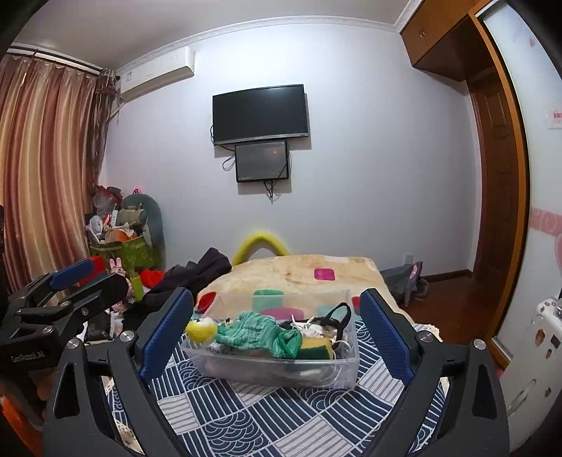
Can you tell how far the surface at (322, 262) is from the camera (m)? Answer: ~0.968 m.
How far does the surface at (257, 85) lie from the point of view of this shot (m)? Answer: ~1.452 m.
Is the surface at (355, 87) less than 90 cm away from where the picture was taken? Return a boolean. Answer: False
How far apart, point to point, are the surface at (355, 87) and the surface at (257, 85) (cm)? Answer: ~79.3 cm.
